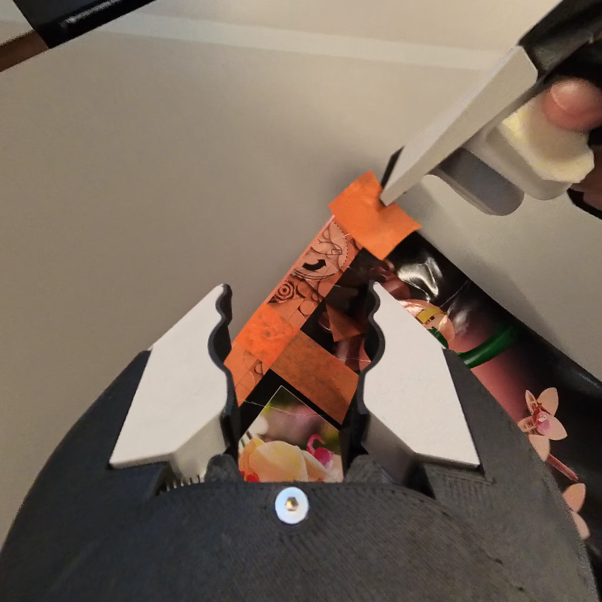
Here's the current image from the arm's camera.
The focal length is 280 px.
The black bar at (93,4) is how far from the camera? 9.3 inches
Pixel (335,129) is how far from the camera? 9.6 inches
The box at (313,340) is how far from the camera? 5.8 inches
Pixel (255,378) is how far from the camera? 5.6 inches
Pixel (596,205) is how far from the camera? 5.8 inches
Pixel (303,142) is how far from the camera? 9.4 inches
